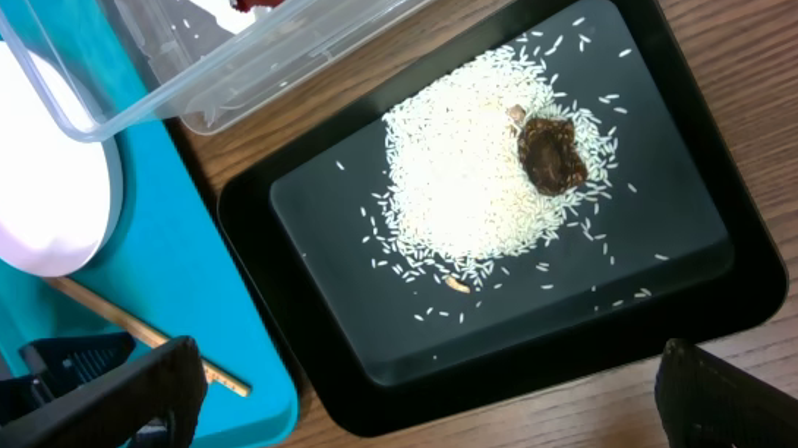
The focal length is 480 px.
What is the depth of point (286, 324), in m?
0.31
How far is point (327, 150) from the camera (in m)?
0.31
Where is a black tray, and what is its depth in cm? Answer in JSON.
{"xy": [400, 372], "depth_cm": 33.2}
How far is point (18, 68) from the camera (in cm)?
36.6
